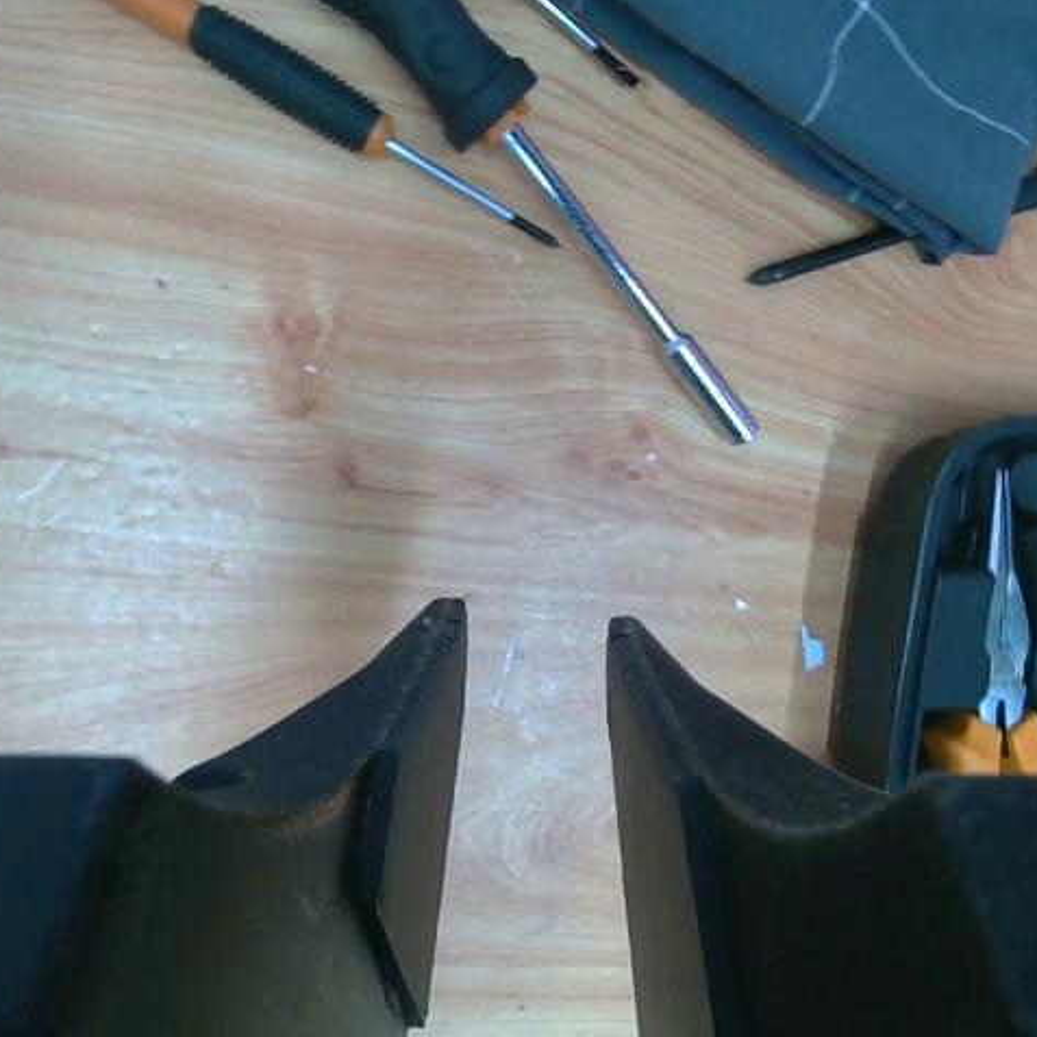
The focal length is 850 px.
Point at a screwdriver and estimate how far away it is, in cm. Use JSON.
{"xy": [259, 64], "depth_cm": 18.5}
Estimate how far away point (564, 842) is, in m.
0.236
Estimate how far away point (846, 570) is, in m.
0.254
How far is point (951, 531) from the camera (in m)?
0.244
